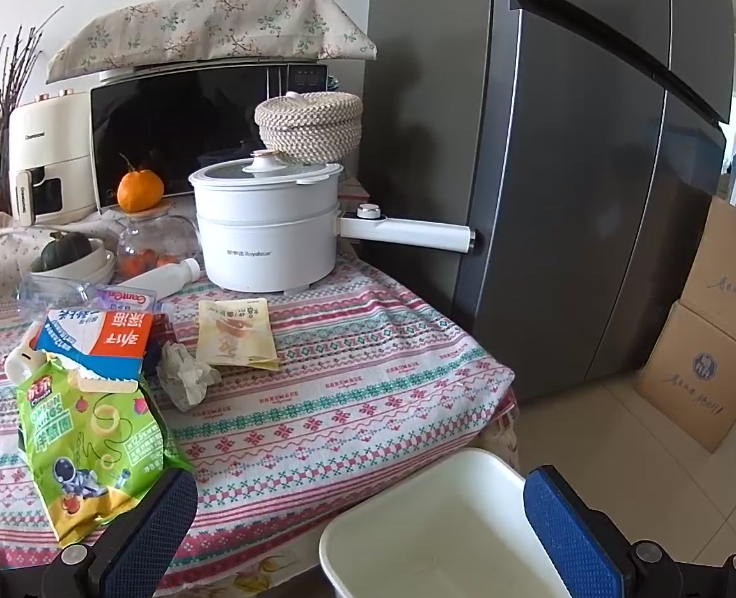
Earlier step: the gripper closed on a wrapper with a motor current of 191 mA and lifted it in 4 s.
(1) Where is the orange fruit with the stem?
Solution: The orange fruit is on top of the glass jar.
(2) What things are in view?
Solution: Electric pot, microwave, fridge, air fryer, snack packets, tissue, bin, cardboard boxes
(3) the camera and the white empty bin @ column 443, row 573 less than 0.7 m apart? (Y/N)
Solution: Y.
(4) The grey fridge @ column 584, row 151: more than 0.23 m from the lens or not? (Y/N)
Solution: Y.
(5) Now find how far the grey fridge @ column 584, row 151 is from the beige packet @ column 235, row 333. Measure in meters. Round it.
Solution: 0.60
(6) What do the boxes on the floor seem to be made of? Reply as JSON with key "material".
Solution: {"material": "cardboard"}
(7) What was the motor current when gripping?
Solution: 191 mA
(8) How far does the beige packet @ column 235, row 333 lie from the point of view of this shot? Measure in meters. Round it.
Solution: 0.45
